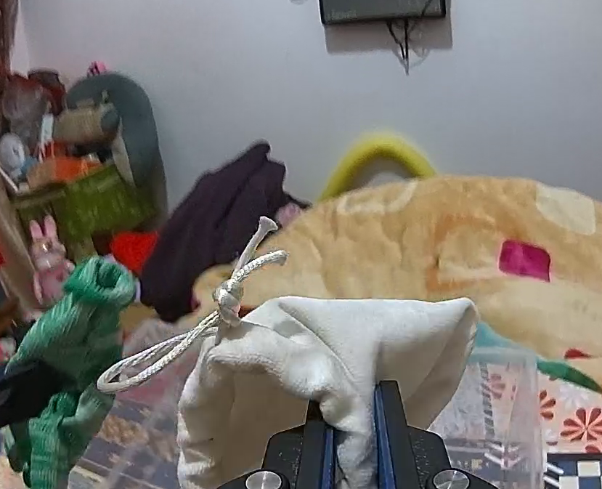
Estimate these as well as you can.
Question: In this picture, how far from the camera is the spot at pixel column 322, row 322? Tell me briefly.
Answer: That's 0.4 feet.

Question: If you stretched a string from the spot at pixel column 186, row 87 straight to the spot at pixel column 327, row 23, how long would it be? Tell me briefly.
Answer: It comes to 2.1 feet.

Question: For this image, determine the depth of the spot at pixel column 186, row 87. Tell me briefly.
Answer: 5.4 feet or so.

